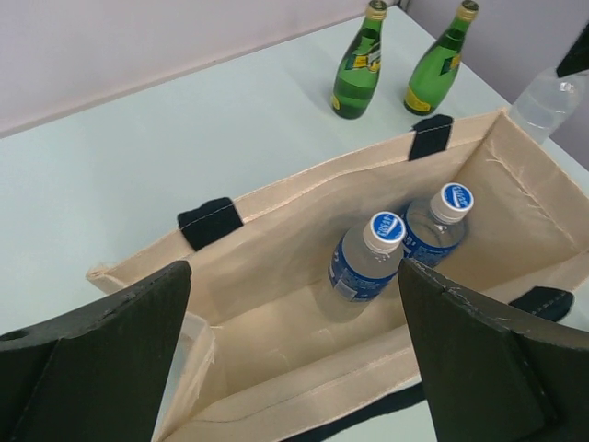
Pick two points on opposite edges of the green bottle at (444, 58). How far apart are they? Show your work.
Physical span ≈ 5.3 cm
Opposite edges: (429, 49), (458, 66)
Apparent span = √((458 − 429)² + (66 − 49)²) = 34 px
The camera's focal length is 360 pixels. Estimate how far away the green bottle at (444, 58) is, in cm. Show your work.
Depth = focal length × physical span ÷ apparent span = 360 × 5.3 ÷ 34 = 56.1 cm
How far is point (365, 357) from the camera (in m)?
0.24
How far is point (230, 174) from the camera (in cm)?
54.9
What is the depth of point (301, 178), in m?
0.26
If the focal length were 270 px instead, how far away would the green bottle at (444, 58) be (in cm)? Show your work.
Depth = focal length × physical span ÷ apparent span = 270 × 5.3 ÷ 34 = 42.1 cm
